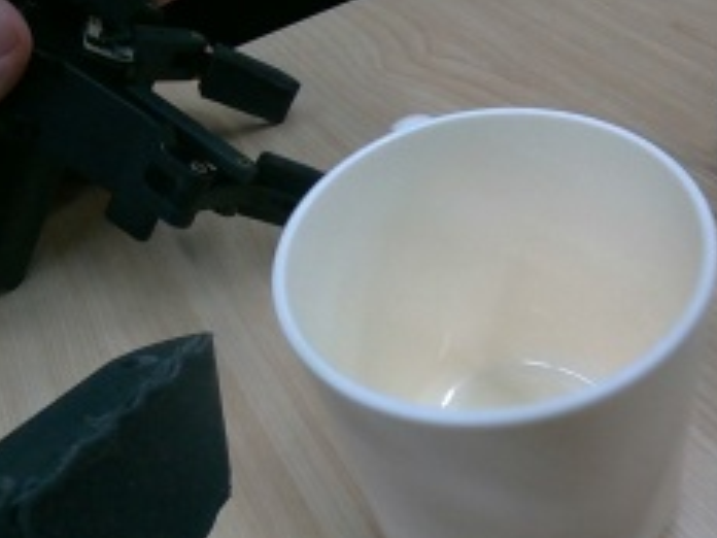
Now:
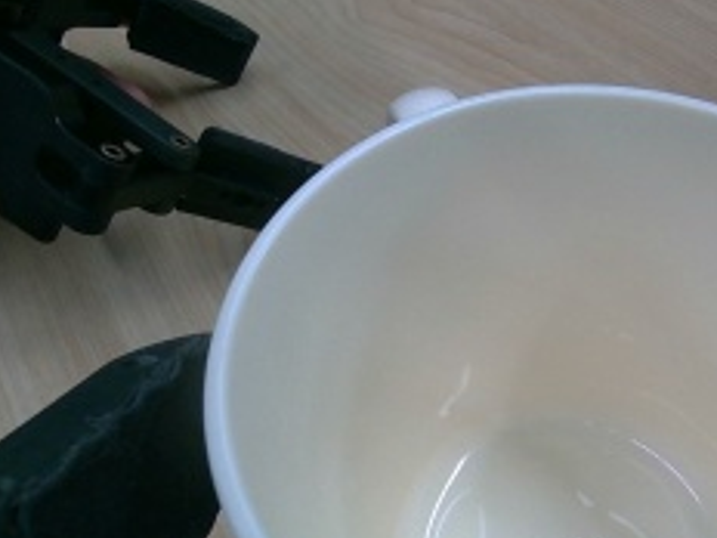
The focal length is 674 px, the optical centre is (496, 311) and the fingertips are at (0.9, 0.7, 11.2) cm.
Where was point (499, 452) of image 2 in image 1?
[478, 385]
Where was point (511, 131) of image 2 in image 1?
[462, 138]
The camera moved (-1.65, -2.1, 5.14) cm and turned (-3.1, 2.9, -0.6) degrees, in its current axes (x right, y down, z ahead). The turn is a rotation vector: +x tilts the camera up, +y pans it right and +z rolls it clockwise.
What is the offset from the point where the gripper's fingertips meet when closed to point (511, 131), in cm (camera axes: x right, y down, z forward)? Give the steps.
In image 1: (462, 138)
Lens distortion: small
Corrected for the turn = (462, 138) rotated by (3.1, -2.9, 0.6) degrees = (429, 97)
Disparity in x = 429 - 511 = -82 px
Pixels from centre = 429 - 496 = -67 px
Depth = (focal length × move right - pixels from centre × move ahead) / disparity = (674 × (-1.65) - (-67) × 5.14) / (-82) = (-1112.1 - (-344.38)) / (-82) = -767.72 / (-82) = 9.4 cm
Right of the camera = (x - centre x) × depth / focal length = (511 - 496) × 9.4 / 674 = 0.2 cm
Down from the camera = (y - centre y) × depth / focal length = (131 - 311) × 9.4 / 674 = -2.5 cm
Offset = (right, down, depth) - fingertips = (0.2, -2.5, 9.4) - (0.9, 0.7, 11.2) = (-0.7, -3.2, -1.8) cm
If I closed now, would that point be between the fingertips? no
